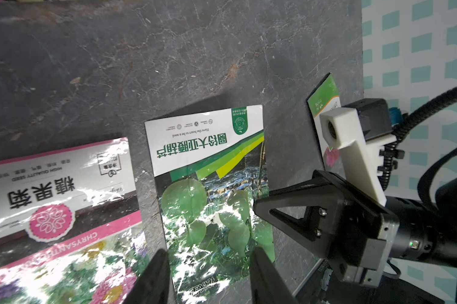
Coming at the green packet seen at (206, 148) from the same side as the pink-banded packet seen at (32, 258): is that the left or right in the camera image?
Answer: left
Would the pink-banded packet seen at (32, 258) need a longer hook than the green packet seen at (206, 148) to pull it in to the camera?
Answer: no
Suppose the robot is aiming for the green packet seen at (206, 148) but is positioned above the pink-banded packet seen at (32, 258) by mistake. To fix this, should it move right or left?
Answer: right
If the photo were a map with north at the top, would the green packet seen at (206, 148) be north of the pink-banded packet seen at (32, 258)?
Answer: yes
